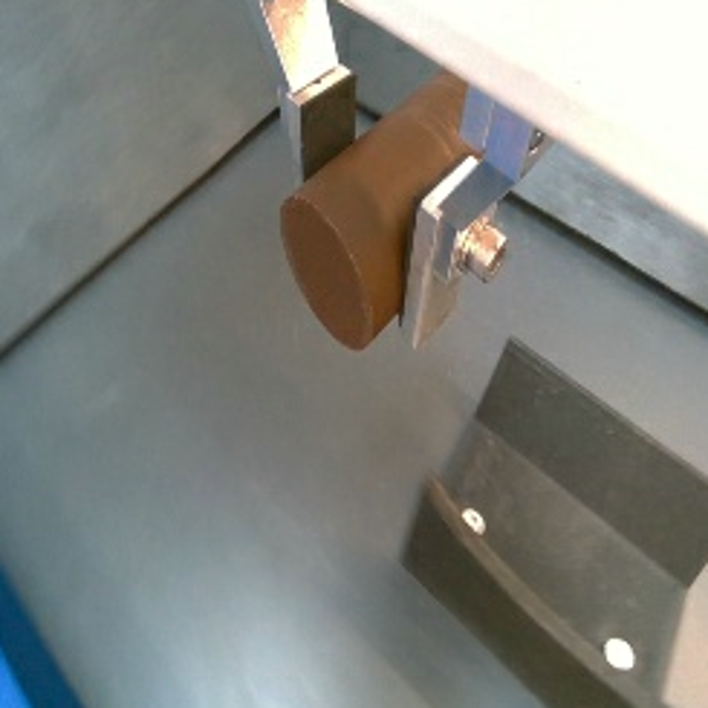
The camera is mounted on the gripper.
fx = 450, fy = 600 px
[request] How far is the spot at pixel <189, 50> from where the picture was taken?
A) 51.6 cm B) 34.2 cm
[reply] B
[request] How far is the spot at pixel <599, 394> from where the picture was taken?
A) 28.2 cm B) 58.3 cm
[reply] A
[request] How far is the spot at pixel <232, 322> from where the picture was taken?
A) 29.8 cm B) 48.7 cm C) 11.1 cm D) 18.2 cm
[reply] A
[request] How far is the spot at pixel <686, 588> from where the picture was taken?
A) 22.5 cm B) 10.4 cm C) 48.7 cm
[reply] A
